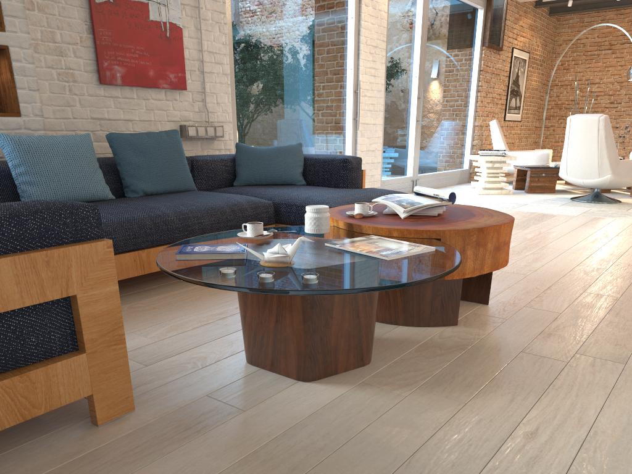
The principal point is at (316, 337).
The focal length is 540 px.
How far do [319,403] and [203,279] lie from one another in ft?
1.75

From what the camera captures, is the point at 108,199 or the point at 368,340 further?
the point at 108,199

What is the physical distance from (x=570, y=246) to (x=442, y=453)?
321 centimetres

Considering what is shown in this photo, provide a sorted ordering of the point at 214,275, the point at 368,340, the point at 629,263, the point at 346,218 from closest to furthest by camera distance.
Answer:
the point at 214,275
the point at 368,340
the point at 346,218
the point at 629,263

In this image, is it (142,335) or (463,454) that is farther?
(142,335)

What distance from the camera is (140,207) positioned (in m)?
2.92

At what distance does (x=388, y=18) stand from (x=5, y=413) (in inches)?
254

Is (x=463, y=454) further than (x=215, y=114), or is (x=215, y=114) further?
(x=215, y=114)

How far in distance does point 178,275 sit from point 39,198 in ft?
5.76

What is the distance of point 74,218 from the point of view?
142 centimetres

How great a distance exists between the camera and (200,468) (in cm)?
139

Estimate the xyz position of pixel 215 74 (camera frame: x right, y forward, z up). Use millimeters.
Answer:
(-829, 4421, 2155)

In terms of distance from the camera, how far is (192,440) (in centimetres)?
152

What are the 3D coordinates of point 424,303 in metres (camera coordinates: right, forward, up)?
(0.48, 2.35, 0.15)

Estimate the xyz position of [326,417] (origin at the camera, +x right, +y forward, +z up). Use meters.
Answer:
(0.03, 1.64, -0.24)

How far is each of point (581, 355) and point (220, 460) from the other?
1.47 m

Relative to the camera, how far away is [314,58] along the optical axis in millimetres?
5479

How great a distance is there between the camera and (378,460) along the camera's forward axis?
56.0 inches

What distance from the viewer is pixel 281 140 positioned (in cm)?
535

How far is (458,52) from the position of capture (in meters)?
7.95

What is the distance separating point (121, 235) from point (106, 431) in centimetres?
139

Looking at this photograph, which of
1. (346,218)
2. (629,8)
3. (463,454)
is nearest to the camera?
(463,454)

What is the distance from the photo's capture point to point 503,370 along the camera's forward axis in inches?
77.3
